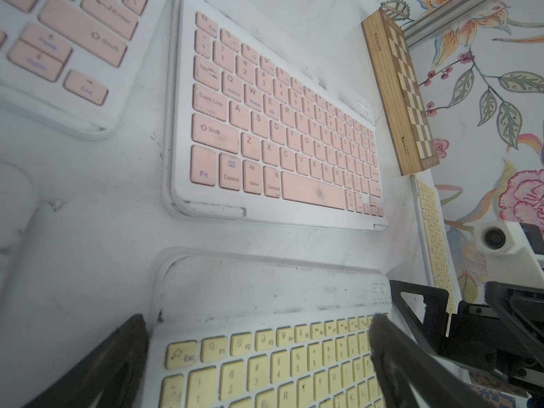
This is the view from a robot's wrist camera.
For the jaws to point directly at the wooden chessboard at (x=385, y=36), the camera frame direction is up.
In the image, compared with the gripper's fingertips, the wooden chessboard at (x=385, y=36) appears higher.
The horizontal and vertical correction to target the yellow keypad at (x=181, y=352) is 1.3 inches left and 0.5 inches down.
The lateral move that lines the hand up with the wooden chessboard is 7.5 inches right.
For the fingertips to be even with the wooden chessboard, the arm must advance 13.8 inches.
